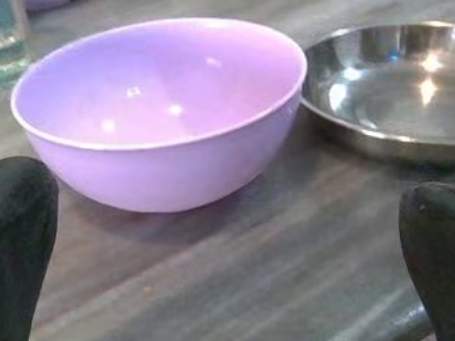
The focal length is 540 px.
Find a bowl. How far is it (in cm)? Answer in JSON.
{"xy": [159, 116], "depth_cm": 31.5}
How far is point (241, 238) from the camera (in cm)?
24.5
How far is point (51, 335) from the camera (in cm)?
21.0
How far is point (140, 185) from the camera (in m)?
0.215
